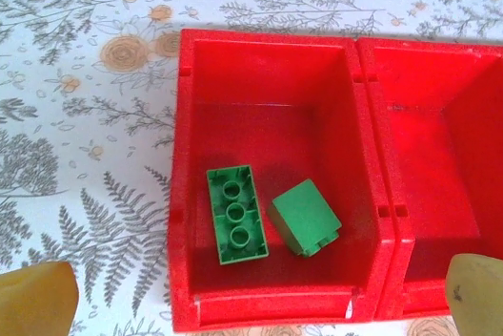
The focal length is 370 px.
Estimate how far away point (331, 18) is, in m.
0.37
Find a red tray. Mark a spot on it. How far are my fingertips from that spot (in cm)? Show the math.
Where the fingertips would meet: at (260, 276), depth: about 9.4 cm
Red tray: at (423, 144), depth: about 31.6 cm
Forward = object depth - fingertip depth = 31.6 - 9.4 = 22.2 cm
Right of the fingertips: about 14.3 cm
Down from the fingertips: about -3.1 cm
Distance = sqrt(forward^2 + right^2 + down^2) = sqrt(22.2^2 + 14.3^2 + (-3.1)^2) = 26.6 cm
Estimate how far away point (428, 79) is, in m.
0.29
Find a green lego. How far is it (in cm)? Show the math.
Pixel: (236, 217)
Opposite edges: (228, 168), (244, 260)
Apparent size = sqrt((244 - 228)^2 + (260 - 168)^2) = 93 px
Real size: about 6.3 cm
Depth = focal length * real size / apparent size = 370 * 6.3 / 93 = 25.1 cm
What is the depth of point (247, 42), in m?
0.24
